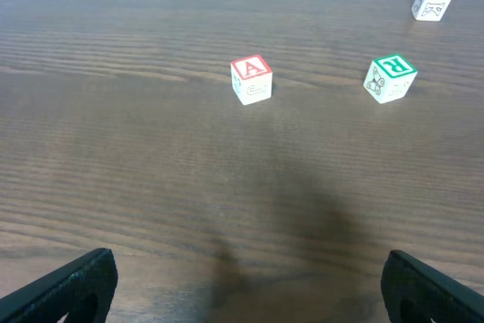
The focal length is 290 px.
Seen from the wrist camera, the block at (251, 72) sits off the gripper axis vertically, at 3 cm up.
Along the gripper's pointing direction, the block at (251, 72) lies ahead of the fingertips by 20 cm.
